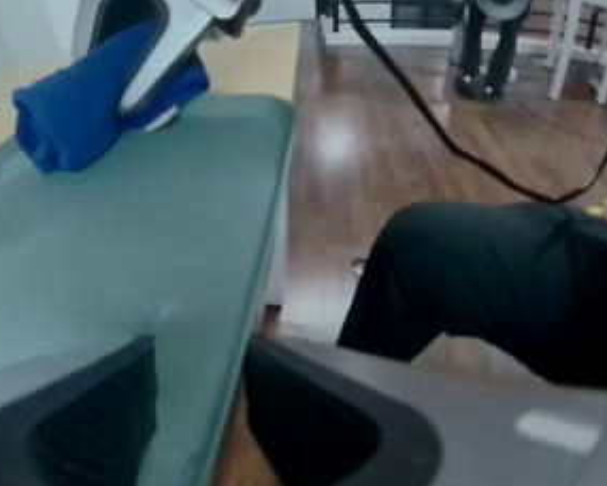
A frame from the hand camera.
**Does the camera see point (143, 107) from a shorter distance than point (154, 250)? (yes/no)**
no

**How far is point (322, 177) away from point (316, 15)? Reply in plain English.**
That's roughly 2530 mm.

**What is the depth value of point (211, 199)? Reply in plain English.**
It's roughly 165 mm from the lens.

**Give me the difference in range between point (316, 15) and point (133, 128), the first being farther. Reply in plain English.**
The gap is 2631 mm.

